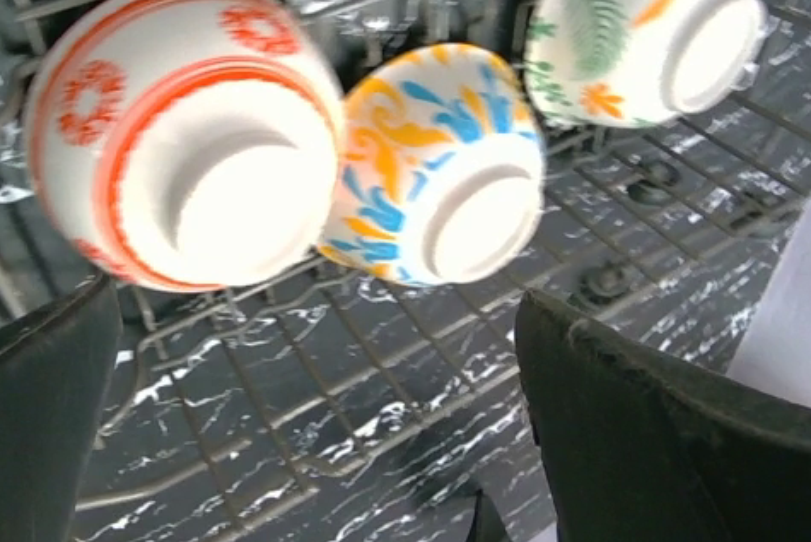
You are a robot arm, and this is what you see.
In the direction the gripper is pointing, how far off is the red-orange bowl near (190, 159)? Report lengths in centimeters.
5.0 centimetres.
How far forward along the gripper's axis does the yellow-and-blue bowl near (437, 185) sit relative to the gripper's fingertips? Report lengths in centimeters.
9.1 centimetres.
Quick one: lateral offset from the jaws to the green-and-orange bowl near (642, 33)? Report lengths in centimeters.
Right: 13.4 centimetres.
Can you see if the red-orange bowl near (190, 159) is left of the fingertips? True or false?
True.
Which way must you shift to be aligned with the yellow-and-blue bowl near (437, 185): left or right?
Right.
Compute the depth of the green-and-orange bowl near (642, 33) in camera coordinates. Report lengths in centimeters.
27.7 centimetres.
